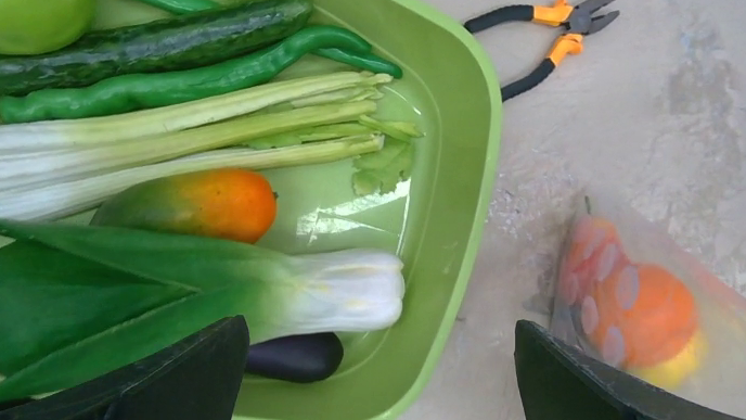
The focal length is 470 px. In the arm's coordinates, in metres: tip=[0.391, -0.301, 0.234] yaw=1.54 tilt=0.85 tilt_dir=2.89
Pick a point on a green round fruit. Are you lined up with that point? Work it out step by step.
Green round fruit: pixel (22, 21)
Going straight down, the gripper lands at: (331, 284)
Error right in the picture ≈ -0.166 m
Error up in the picture ≈ 0.143 m
Picture right, in the arm's axes = (cos(yaw), sin(yaw)) = (cos(1.54), sin(1.54)) = (0.031, 1.000)
Picture up, in the arm's axes = (-sin(yaw), cos(yaw)) = (-1.000, 0.031)
Move = error right × picture right + error up × picture up = -0.166 × (0.031, 1.000) + 0.143 × (-1.000, 0.031) = (-0.148, -0.162) m
New position = tip + move = (0.391, -0.301) + (-0.148, -0.162) = (0.243, -0.463) m
Distance to move = √((-0.148)² + (-0.162)²) = 0.219 m
Lined up (within 0.02 m)? 0.219 ≥ 0.02, so no
